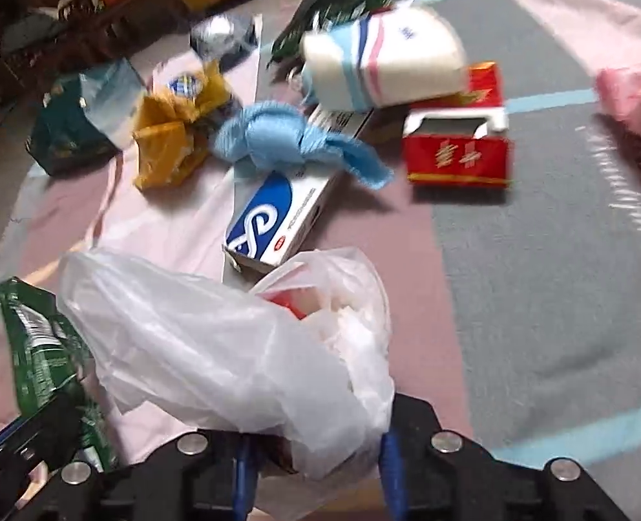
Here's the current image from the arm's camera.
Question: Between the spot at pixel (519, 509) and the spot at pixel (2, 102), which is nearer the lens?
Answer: spot at pixel (519, 509)

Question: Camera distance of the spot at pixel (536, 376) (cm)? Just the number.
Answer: 15.0

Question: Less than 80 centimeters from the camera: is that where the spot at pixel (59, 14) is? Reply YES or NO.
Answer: NO

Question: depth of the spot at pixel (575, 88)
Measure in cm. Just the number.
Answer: 22.5

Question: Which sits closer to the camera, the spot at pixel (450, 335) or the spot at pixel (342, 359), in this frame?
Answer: spot at pixel (342, 359)

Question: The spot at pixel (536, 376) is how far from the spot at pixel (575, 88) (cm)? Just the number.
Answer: 21.1

